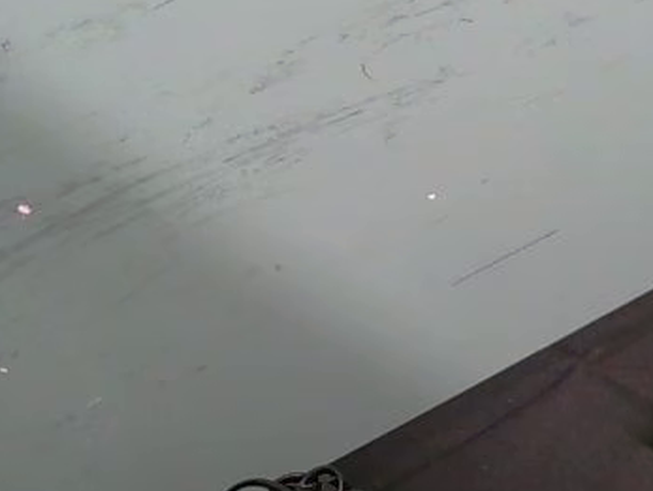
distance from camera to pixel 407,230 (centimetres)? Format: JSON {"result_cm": 68.9}
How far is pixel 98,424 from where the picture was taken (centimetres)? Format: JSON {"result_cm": 67.6}
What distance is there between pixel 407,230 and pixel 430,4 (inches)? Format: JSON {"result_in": 7.8}
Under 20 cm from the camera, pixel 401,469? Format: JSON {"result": false}
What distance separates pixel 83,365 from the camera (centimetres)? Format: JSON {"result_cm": 66.2}
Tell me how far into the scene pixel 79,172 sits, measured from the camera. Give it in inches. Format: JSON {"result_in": 24.8}
